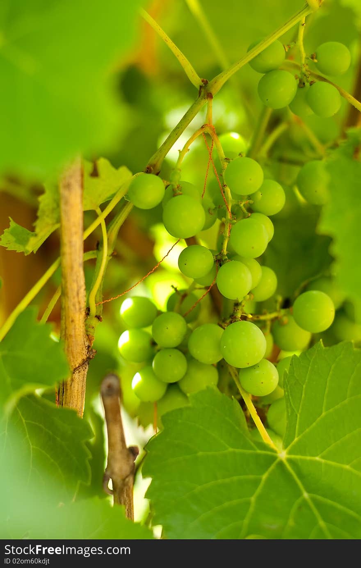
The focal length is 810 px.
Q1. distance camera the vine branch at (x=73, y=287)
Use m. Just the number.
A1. 0.234

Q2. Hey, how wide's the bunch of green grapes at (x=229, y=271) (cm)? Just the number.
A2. 7.4

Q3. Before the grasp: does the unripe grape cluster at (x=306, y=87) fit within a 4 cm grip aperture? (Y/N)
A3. Y.

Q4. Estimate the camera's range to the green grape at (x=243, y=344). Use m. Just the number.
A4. 0.259

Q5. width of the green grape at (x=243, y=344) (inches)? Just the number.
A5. 0.6

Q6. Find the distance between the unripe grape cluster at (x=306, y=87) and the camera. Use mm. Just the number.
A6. 278

